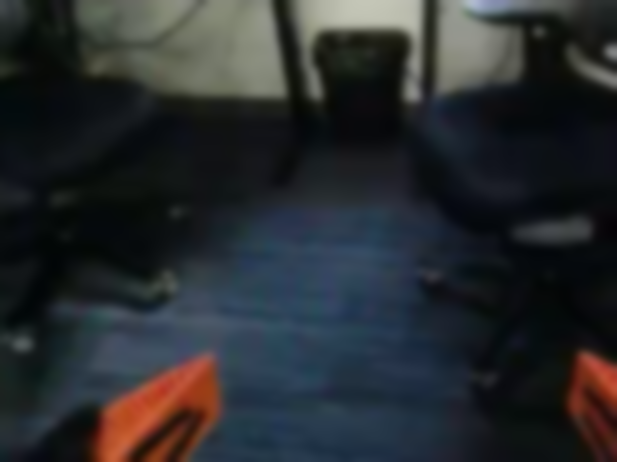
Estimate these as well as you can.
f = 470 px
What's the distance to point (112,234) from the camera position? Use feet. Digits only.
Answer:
5.4
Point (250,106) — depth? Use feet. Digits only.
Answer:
7.4
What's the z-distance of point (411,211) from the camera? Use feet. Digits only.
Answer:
5.3
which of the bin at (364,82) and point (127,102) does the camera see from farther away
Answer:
bin at (364,82)
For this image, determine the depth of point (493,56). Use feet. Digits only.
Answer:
6.0
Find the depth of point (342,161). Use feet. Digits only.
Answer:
6.3
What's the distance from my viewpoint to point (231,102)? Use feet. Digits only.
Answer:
7.5
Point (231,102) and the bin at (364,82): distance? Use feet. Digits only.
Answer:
2.4
